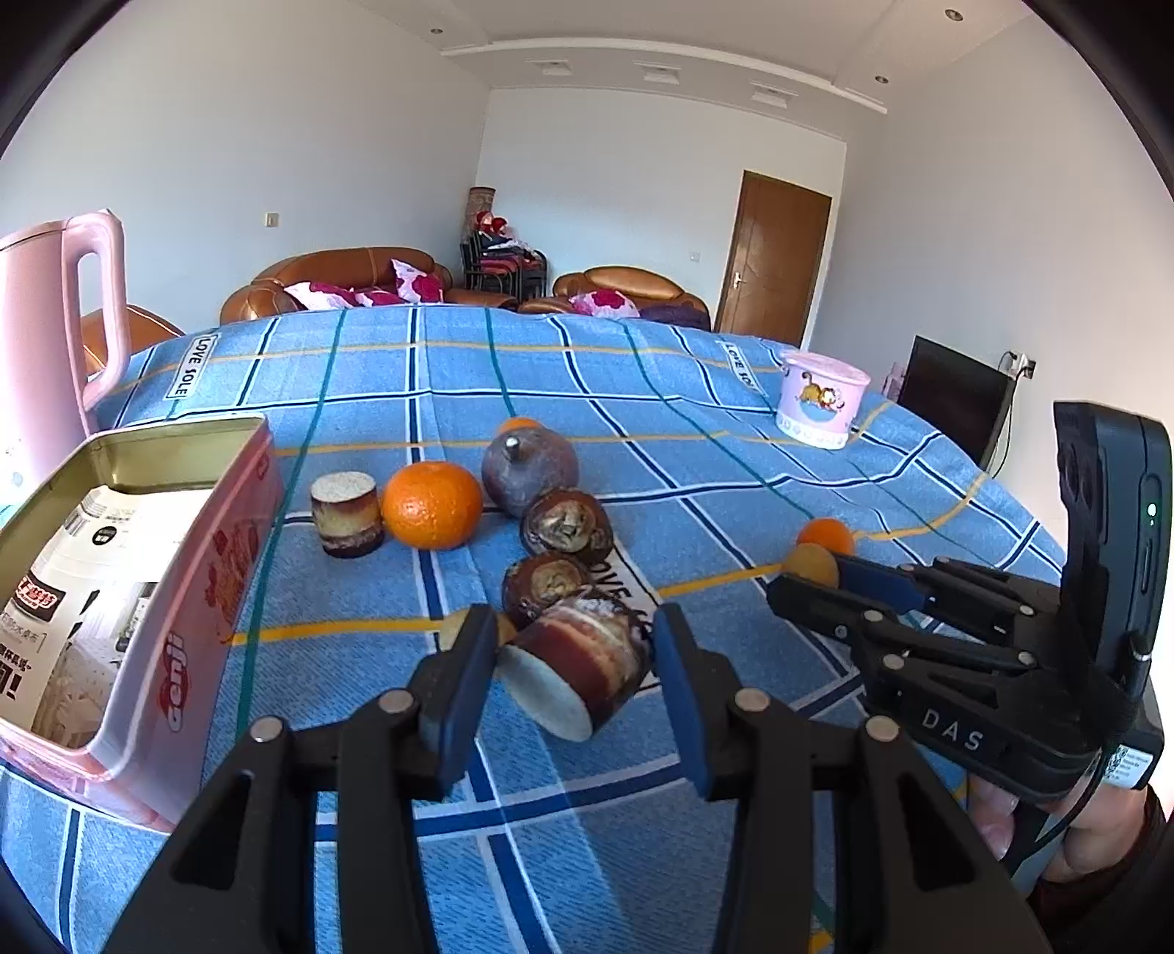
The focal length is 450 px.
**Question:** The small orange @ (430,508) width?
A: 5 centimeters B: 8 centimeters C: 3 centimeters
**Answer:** A: 5 centimeters

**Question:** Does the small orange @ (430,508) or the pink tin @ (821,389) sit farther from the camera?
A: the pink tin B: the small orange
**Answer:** A: the pink tin

